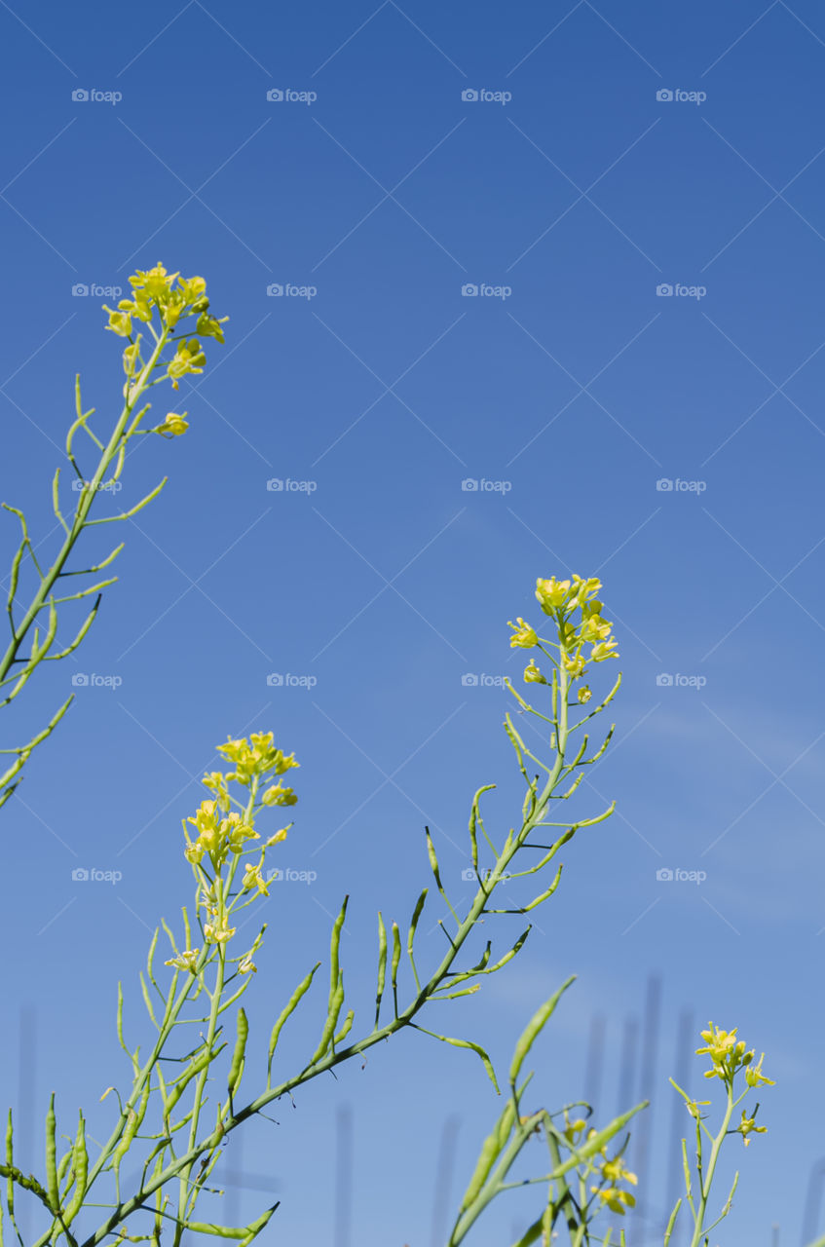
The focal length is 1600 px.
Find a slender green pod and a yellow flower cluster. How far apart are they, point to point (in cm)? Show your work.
Slender green pod: at (285, 1015), depth ≈ 49.7 cm
Yellow flower cluster: at (169, 315), depth ≈ 49.6 cm
Gap in the image plane ≈ 22.0 cm
Depth gap = 49.7 − 49.6 = 0.1 cm
Straight-line distance = √(gap in the image plane² + depth gap²) = √(22.0² + 0.1²) = 22.0 cm
